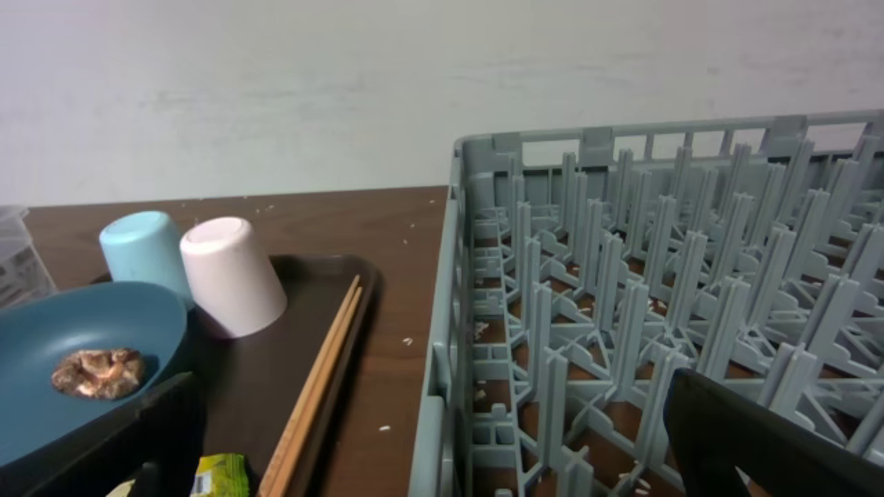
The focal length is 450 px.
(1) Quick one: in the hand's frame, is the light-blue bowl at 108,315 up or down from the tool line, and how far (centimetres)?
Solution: 13 cm down
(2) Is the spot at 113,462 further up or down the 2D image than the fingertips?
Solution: down
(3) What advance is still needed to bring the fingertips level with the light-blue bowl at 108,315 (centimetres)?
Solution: 24 cm
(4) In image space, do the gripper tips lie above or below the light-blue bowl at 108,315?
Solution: below
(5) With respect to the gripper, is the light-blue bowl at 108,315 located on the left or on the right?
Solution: left
